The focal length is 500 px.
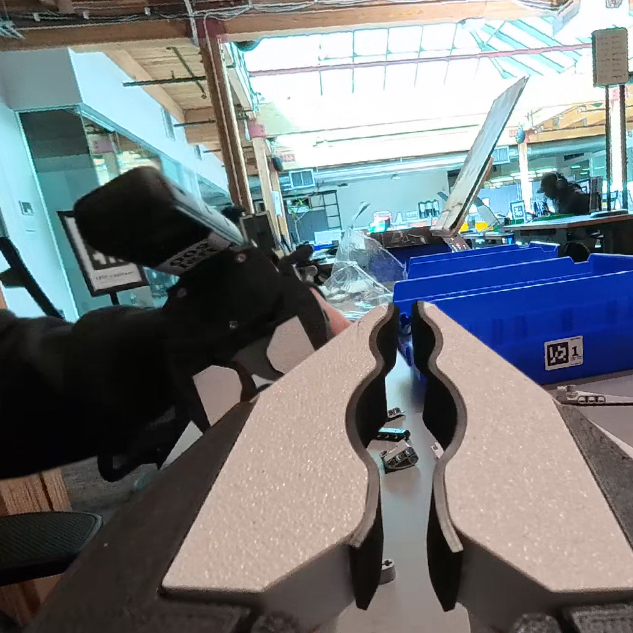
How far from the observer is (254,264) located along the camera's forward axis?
30.4 cm

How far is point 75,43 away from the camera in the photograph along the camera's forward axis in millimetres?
4962

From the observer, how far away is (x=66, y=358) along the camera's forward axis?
39.9 centimetres

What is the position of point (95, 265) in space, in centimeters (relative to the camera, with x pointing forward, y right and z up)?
(198.2, -74.7, 16.6)

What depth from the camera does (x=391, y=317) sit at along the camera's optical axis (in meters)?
0.122

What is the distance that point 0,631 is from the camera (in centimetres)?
33.1

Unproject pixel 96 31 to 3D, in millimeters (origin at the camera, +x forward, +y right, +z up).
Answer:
(4993, -1803, 2434)

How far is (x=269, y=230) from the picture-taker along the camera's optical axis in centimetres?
392.8

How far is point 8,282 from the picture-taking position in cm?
143.8

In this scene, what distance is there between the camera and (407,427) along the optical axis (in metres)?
0.431

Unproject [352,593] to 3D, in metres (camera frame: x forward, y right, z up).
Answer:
(0.074, 0.006, -0.042)

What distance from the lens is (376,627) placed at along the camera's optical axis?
0.213m

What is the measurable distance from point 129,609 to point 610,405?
427 mm
